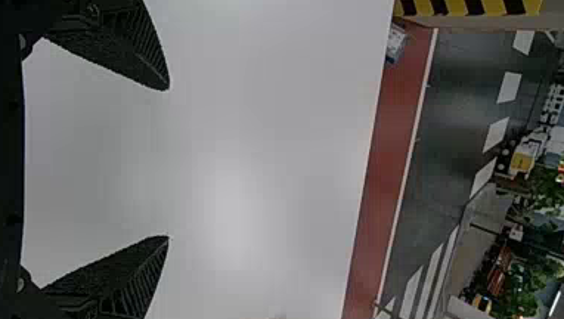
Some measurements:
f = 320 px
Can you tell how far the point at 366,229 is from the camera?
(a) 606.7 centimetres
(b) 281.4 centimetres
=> b
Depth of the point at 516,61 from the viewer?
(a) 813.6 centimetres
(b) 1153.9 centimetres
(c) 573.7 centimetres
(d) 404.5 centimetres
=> c
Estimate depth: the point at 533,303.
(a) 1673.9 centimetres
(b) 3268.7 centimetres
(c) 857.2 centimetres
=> c
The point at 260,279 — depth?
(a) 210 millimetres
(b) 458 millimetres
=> b
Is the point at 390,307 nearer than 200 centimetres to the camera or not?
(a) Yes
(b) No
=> b
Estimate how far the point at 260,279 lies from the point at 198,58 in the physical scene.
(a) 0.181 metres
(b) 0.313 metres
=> b
